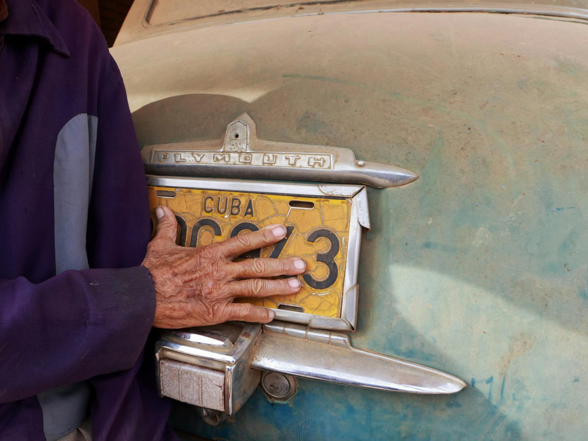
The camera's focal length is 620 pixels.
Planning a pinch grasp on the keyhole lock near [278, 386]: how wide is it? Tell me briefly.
roughly 0.045 m
